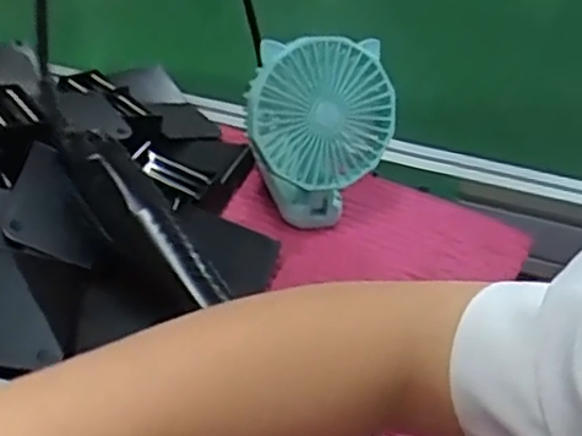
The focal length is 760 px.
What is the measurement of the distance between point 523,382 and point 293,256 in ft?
0.773

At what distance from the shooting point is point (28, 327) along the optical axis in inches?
15.12

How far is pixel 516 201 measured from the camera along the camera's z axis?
62.0cm

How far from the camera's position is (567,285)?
28.6cm

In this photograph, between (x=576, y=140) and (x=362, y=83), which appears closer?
(x=362, y=83)

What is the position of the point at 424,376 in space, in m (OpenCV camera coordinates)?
(0.058, 0.068, 0.327)

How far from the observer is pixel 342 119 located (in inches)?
20.08

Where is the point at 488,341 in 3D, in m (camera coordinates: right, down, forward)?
(0.078, 0.049, 0.302)

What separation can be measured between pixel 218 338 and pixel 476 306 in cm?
10.8

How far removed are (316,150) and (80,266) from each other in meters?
0.173

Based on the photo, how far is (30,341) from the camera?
0.381 m

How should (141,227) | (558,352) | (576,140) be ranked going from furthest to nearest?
(576,140), (141,227), (558,352)

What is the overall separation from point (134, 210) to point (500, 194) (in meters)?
0.334

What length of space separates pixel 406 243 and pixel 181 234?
18.9 centimetres

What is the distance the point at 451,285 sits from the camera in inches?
13.85

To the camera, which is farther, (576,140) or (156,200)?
(576,140)

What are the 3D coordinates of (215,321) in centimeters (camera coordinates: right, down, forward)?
(-3.2, 4.4, 32.1)

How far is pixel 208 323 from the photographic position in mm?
318

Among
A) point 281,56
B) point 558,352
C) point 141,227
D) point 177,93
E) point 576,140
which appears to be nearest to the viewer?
point 558,352

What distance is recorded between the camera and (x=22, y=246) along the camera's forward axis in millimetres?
434

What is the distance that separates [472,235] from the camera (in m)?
0.547

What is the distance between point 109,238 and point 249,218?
136 millimetres

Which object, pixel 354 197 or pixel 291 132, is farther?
pixel 354 197
